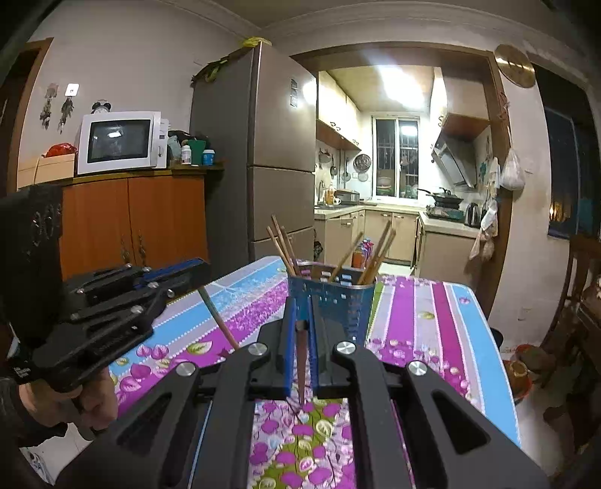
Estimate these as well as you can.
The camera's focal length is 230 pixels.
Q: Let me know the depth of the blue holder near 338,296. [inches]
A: ~13.7 inches
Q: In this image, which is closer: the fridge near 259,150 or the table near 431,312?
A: the table
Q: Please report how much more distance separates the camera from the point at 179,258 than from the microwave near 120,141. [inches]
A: ~14.6 inches
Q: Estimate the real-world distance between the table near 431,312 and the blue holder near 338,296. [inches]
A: ~12.5 inches
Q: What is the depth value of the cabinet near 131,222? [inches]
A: ~28.9 inches
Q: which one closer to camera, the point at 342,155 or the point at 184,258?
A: the point at 184,258
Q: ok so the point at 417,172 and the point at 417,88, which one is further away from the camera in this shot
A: the point at 417,172
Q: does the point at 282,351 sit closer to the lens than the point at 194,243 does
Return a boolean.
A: true
